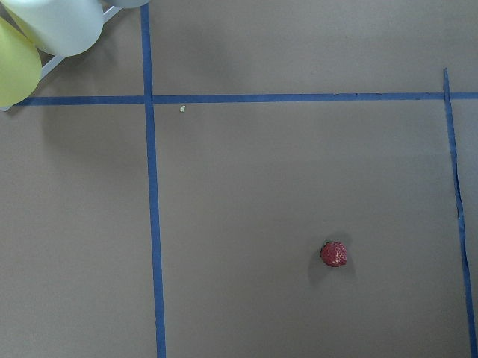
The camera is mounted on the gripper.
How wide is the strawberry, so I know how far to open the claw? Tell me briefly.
Something like 1.2 inches.
